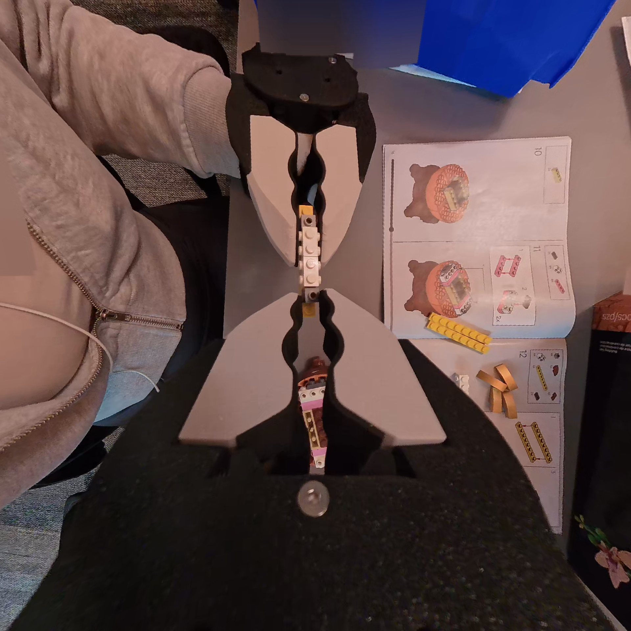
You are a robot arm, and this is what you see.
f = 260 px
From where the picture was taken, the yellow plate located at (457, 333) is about 26.0 centimeters away.
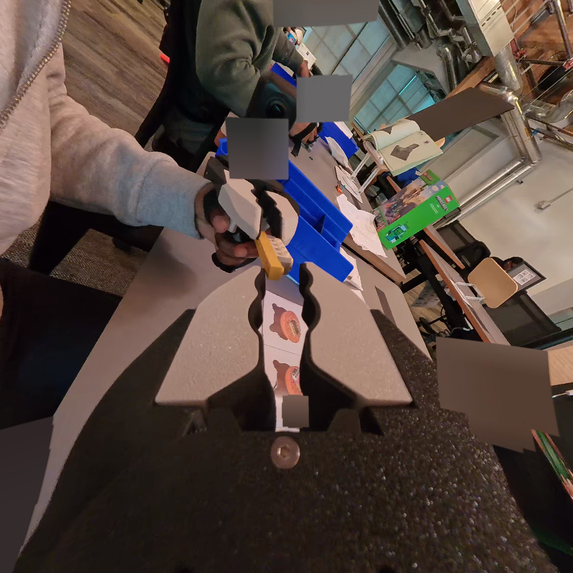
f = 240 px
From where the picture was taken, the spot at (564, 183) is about 408.7 centimeters away.
